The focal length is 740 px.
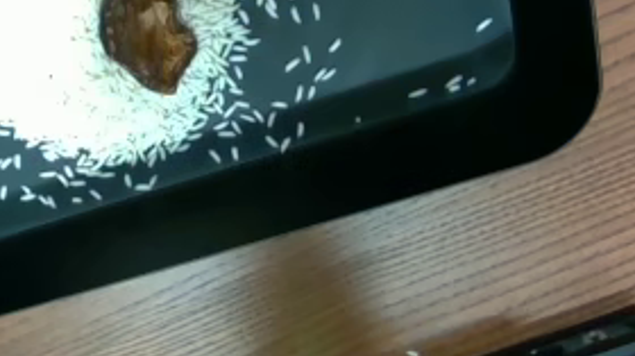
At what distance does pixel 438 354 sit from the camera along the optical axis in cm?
37.6

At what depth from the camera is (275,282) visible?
33.8 cm

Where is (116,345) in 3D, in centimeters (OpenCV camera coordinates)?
(-9.5, 8.0, 34.1)

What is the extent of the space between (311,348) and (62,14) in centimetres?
19.7

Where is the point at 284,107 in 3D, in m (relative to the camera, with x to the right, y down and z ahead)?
(-0.014, -0.028, 0.293)

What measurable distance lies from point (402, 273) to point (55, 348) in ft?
0.539

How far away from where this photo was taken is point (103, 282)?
289 mm

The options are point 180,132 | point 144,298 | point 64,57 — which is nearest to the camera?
point 64,57

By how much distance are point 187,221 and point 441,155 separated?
4.09 inches

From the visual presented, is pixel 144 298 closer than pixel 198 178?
No

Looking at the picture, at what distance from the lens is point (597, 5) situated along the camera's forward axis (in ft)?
0.982

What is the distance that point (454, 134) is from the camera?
307mm

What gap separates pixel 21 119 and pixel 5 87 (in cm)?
1.5

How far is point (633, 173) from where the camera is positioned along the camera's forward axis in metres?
0.341

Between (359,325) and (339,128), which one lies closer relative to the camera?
(339,128)

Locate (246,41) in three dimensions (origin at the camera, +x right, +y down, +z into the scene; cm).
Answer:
(-2.7, -5.1, 27.5)

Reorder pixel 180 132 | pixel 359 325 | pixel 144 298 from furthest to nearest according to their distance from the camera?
pixel 359 325 > pixel 144 298 > pixel 180 132

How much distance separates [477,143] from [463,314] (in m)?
0.099

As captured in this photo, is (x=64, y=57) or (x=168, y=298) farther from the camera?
(x=168, y=298)

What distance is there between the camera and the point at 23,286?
290 mm

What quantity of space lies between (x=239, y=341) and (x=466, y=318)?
0.106 m

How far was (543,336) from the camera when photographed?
0.380m

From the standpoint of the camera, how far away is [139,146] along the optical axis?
0.288 metres
